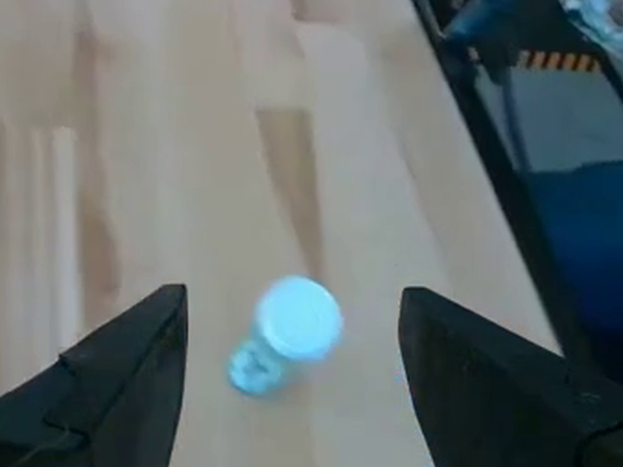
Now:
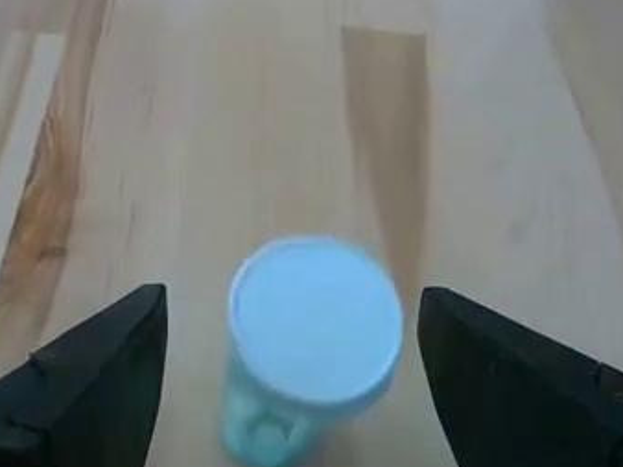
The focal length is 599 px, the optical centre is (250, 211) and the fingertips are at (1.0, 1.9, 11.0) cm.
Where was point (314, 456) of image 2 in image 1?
[288, 384]
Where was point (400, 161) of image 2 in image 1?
[305, 205]
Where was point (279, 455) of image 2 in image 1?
[268, 384]
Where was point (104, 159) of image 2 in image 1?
[124, 220]
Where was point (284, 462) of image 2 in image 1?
[269, 388]
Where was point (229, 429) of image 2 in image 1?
[234, 373]
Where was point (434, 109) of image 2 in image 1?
[320, 167]
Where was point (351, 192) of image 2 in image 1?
[279, 230]
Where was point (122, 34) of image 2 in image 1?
[111, 123]
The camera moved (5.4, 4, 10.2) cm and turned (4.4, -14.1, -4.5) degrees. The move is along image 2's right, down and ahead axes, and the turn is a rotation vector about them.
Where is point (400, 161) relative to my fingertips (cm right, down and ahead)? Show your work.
In image 1: (305, 205)
Lens distortion: small
With the camera's turn undone = (305, 205) rotated by (-4.4, 14.1, 4.5) degrees = (459, 263)
Parallax in y = 263 - 161 = 102 px
Pixels from centre = 263 - 211 = 52 px
Depth = (focal length * move down - pixels from centre * move ahead) / parallax = (599 * 4 - 52 * 10.2) / 102 = (2396 - 530.4) / 102 = 1865.6 / 102 = 18.3 cm
Right of the camera = (x - centre x) * depth / focal length = (400 - 250) * 18.3 / 599 = 4.6 cm
Down from the camera = (y - centre y) * depth / focal length = (161 - 211) * 18.3 / 599 = -1.5 cm
Offset = (right, down, depth) - fingertips = (4.6, -1.5, 18.3) - (1.0, 1.9, 11.0) = (3.6, -3.4, 7.3) cm
Between the fingers? no
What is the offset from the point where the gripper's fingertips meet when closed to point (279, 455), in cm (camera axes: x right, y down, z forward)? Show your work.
In image 1: (268, 384)
Lens distortion: small
With the camera's turn undone = (268, 384) rotated by (-4.4, 14.1, 4.5) degrees = (405, 450)
Parallax in x = 405 - 279 = 126 px
Pixels from centre = 405 - 250 = 155 px
Depth = (focal length * move right - pixels from centre * move ahead) / parallax = (599 * 5.4 - 155 * 10.2) / 126 = (3234.6 - 1581) / 126 = 1653.6 / 126 = 13.1 cm
Right of the camera = (x - centre x) * depth / focal length = (279 - 250) * 13.1 / 599 = 0.6 cm
Down from the camera = (y - centre y) * depth / focal length = (455 - 211) * 13.1 / 599 = 5.3 cm
Offset = (right, down, depth) - fingertips = (0.6, 5.3, 13.1) - (1.0, 1.9, 11.0) = (-0.4, 3.4, 2.1) cm
Between the fingers? no
